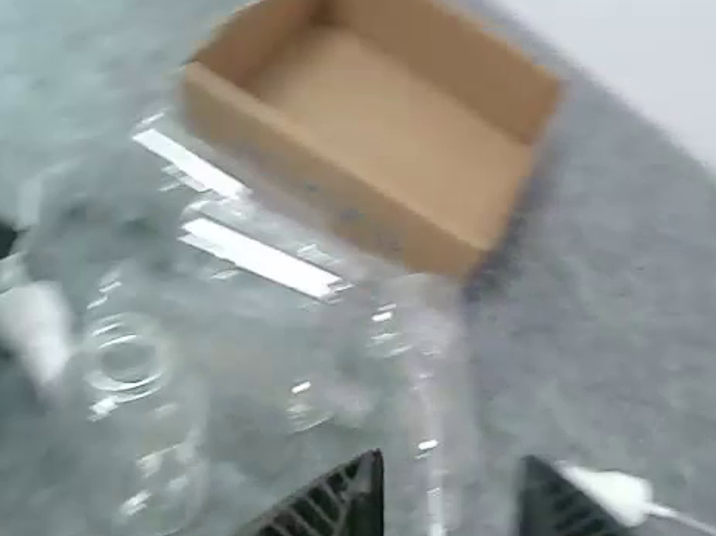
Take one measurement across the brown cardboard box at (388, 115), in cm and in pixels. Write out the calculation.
Real size: about 18.9 cm
Endpoints: (233, 15), (515, 198)
Size in the image = sqrt((515 - 233)^2 + (198 - 15)^2) = 336 px
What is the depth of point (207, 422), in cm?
28.8
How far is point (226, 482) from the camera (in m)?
0.28
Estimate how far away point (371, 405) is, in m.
0.32
